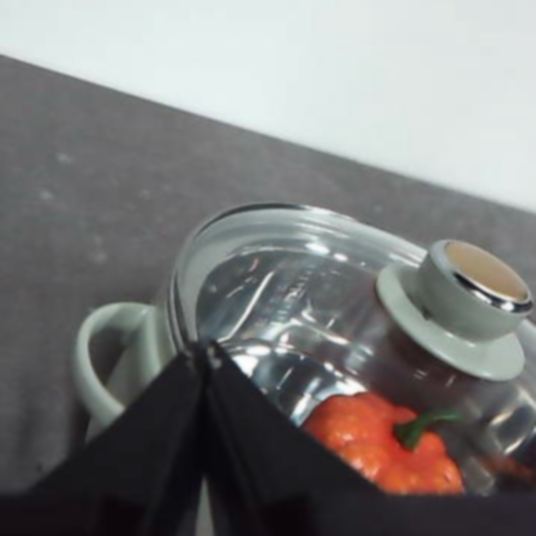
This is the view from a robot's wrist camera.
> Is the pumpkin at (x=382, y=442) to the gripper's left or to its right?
right
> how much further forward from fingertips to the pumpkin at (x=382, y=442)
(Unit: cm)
14.6 cm
